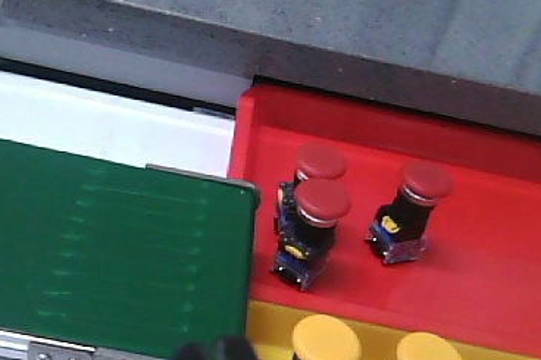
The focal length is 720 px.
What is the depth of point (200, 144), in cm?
63.4
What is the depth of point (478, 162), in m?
0.655
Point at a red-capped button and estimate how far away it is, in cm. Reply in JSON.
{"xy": [318, 159], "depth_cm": 51.0}
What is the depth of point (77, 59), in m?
0.645
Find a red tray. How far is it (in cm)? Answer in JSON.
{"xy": [532, 269], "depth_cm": 57.7}
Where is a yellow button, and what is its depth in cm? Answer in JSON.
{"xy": [327, 346], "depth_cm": 38.8}
